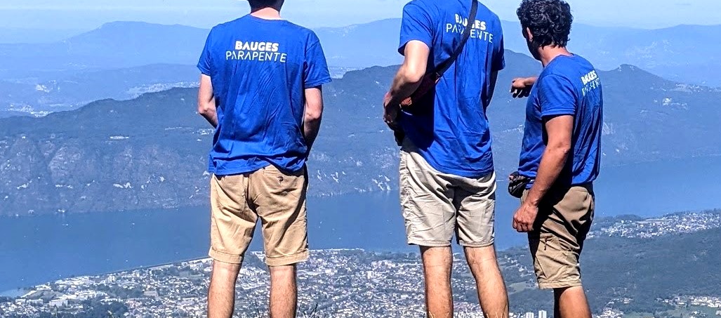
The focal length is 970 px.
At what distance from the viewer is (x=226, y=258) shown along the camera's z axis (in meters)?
4.43

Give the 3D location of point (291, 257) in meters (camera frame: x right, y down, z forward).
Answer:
(-0.31, 0.45, 4.43)

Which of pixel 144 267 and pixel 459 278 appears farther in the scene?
pixel 144 267

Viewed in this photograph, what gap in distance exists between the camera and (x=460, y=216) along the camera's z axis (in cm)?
442

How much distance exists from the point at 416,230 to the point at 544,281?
0.64 metres

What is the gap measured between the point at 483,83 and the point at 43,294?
65910 mm

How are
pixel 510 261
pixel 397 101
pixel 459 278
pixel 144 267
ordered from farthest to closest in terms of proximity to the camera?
pixel 144 267, pixel 510 261, pixel 459 278, pixel 397 101

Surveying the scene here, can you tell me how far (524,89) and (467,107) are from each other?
74 centimetres

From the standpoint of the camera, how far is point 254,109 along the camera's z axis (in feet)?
14.3

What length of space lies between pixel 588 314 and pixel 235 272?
1639 mm

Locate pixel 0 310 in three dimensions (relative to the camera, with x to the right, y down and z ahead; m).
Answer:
(-17.77, 7.49, 48.65)

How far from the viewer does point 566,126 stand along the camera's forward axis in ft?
13.9

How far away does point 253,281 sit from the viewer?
50866 millimetres

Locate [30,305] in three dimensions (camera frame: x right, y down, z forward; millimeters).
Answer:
(-18381, 8182, 54842)

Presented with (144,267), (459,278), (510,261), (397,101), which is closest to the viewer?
(397,101)

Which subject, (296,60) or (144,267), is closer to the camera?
(296,60)

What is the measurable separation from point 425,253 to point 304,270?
59.7 meters

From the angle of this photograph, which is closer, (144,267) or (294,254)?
(294,254)

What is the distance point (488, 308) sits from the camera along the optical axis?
437 cm

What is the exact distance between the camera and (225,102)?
14.5ft

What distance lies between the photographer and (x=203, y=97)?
460 cm

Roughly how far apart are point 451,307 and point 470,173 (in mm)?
610

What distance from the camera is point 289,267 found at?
4429 millimetres
